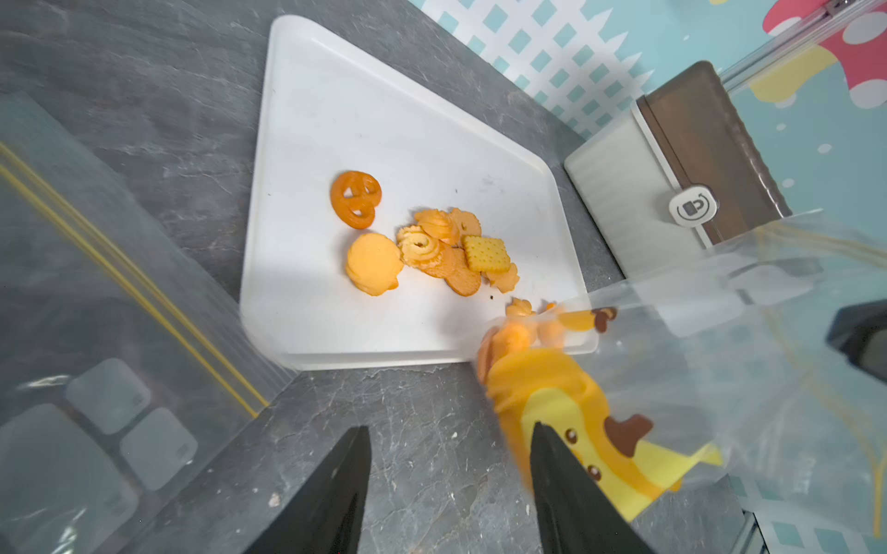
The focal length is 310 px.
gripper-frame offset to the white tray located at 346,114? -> 3.3 inches left, 3.1 inches up, 8.9 inches forward.
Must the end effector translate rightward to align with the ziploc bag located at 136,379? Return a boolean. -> False
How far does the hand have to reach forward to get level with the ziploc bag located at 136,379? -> 1.5 inches.
